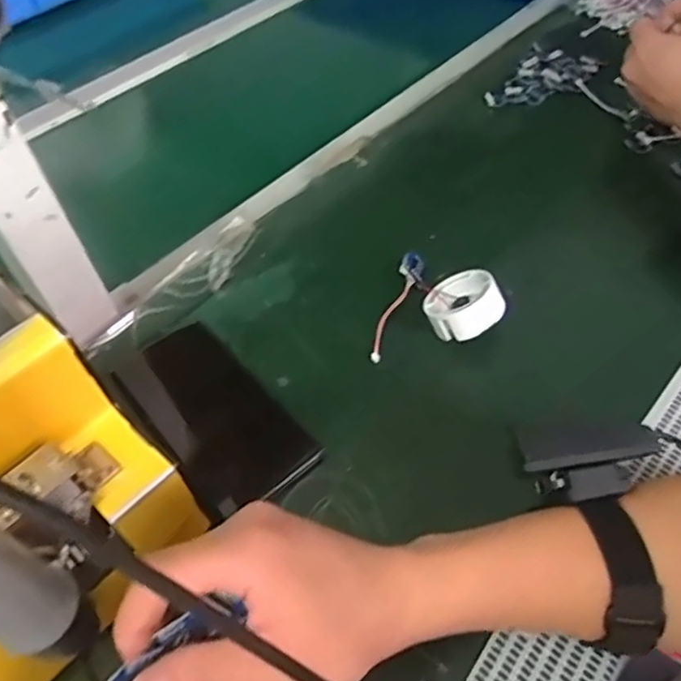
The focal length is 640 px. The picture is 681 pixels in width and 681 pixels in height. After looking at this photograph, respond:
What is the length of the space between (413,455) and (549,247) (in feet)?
0.755

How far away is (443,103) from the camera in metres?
0.647

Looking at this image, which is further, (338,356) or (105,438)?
(338,356)

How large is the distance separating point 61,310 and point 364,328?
0.217 m

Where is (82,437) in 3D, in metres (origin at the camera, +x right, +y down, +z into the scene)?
(-0.134, 0.050, 0.356)

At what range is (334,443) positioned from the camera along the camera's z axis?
42.9 centimetres

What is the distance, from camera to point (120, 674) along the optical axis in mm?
262

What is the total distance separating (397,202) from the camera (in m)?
0.583

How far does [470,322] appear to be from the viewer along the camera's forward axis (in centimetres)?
45.3

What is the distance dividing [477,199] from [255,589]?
0.409 metres

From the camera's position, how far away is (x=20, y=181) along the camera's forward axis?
411mm

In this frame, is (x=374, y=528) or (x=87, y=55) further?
(x=87, y=55)

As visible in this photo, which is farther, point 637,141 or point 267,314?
point 637,141

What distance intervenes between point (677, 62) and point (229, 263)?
1.366ft

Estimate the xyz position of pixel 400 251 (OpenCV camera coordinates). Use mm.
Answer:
(52, -77, 550)

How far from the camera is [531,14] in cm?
80.3

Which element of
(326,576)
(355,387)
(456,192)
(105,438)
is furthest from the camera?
(456,192)

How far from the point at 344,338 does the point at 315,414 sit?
7.2 centimetres

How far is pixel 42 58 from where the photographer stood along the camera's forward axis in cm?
107.4

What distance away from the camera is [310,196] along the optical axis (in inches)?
23.44

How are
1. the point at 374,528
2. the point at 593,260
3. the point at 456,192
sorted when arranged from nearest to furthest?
1. the point at 374,528
2. the point at 593,260
3. the point at 456,192

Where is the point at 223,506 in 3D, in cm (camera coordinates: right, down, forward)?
(-13.7, 19.5, 79.5)

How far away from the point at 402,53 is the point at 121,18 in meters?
0.493
